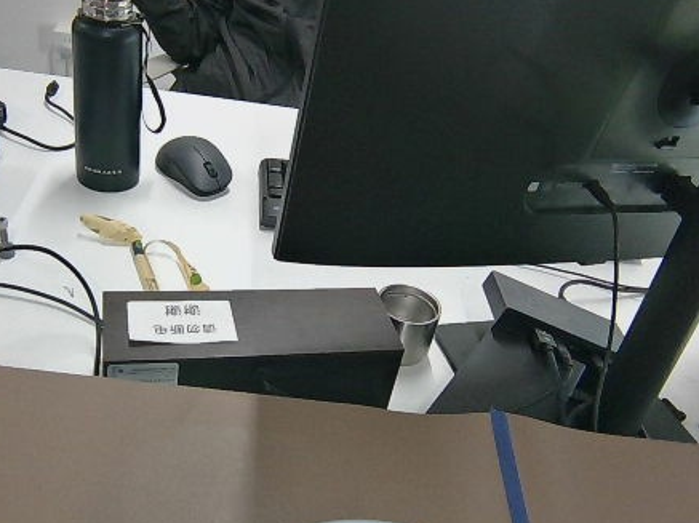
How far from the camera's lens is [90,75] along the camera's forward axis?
733 millimetres

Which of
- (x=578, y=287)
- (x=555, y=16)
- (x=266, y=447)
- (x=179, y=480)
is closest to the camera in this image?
(x=179, y=480)

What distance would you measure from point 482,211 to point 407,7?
0.554 ft

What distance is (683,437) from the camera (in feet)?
2.10

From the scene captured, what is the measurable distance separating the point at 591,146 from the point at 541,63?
0.277 ft

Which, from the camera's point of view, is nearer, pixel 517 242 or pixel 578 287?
pixel 517 242

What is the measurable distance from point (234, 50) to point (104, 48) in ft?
2.01

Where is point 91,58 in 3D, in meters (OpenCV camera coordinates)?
(-0.256, -0.203, 0.722)

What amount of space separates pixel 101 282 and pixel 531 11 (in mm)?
442

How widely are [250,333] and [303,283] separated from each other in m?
0.18

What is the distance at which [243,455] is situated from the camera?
414 millimetres

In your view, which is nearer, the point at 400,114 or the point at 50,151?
the point at 400,114

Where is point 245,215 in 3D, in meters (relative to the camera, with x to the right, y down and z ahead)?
(-0.116, -0.052, 0.819)

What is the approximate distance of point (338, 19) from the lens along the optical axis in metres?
0.42

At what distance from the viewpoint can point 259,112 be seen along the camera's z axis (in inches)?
41.16

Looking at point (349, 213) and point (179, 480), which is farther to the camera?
point (349, 213)

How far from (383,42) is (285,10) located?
3.024 ft

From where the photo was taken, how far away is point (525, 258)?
1.904ft

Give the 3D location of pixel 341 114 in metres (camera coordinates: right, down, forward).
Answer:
(-0.005, -0.090, 0.456)

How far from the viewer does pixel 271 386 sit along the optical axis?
53.2 centimetres

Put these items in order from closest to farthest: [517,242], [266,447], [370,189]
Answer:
[266,447] → [370,189] → [517,242]

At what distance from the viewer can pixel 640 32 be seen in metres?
0.47

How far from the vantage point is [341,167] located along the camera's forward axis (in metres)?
0.48
